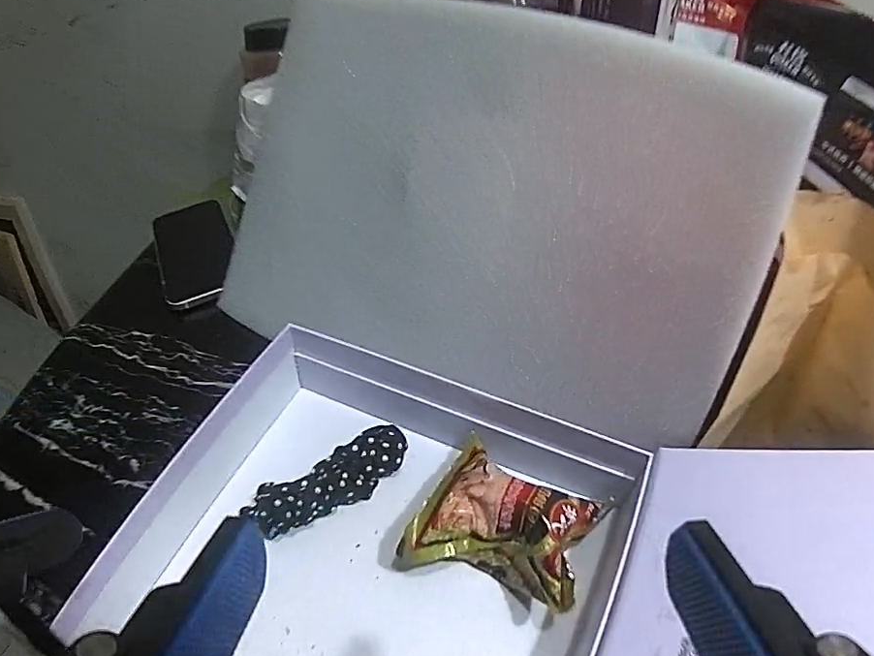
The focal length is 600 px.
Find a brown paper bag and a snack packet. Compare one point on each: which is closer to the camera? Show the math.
Brown paper bag: pixel (868, 349), depth ~ 22.6 cm
Snack packet: pixel (514, 528), depth ~ 26.8 cm
Depths: 22.6 < 26.8
Closer to the camera: brown paper bag
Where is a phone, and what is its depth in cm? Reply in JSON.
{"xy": [196, 234], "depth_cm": 46.6}
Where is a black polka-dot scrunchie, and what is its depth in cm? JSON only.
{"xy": [341, 480], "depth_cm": 30.4}
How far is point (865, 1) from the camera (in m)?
0.295
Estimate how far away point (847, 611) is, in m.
0.176
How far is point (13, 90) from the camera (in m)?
0.546
